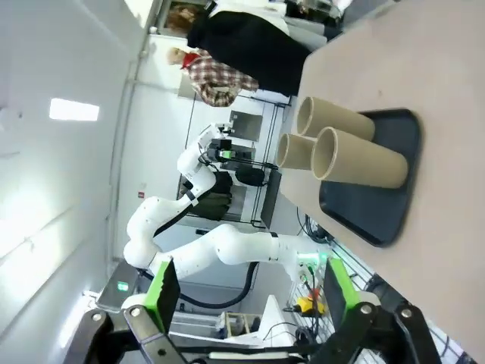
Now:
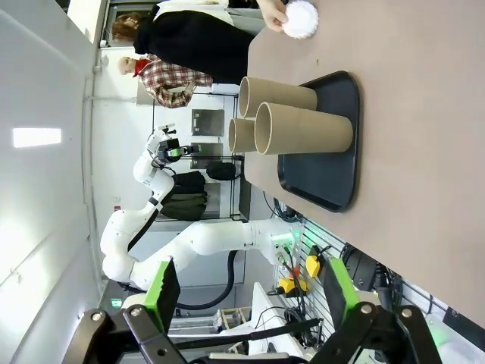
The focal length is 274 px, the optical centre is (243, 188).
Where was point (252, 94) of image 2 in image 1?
[315, 115]
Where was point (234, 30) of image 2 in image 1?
[289, 41]
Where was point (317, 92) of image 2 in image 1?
[376, 123]
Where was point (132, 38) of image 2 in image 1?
[186, 30]
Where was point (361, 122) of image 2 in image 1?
[418, 162]
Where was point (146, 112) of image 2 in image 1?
[186, 105]
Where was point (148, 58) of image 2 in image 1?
[198, 52]
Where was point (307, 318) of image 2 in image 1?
[318, 340]
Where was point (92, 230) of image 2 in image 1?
[112, 211]
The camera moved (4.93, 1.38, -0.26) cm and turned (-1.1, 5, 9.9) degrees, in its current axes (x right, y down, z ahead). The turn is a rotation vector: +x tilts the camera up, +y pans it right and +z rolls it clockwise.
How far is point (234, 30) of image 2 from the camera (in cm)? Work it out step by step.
In image 1: (289, 41)
Lens distortion: too large to triangulate
Estimated depth: about 170.3 cm
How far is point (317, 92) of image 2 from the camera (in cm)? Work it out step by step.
In image 1: (376, 123)
Lens distortion: too large to triangulate
Estimated depth: about 55.6 cm
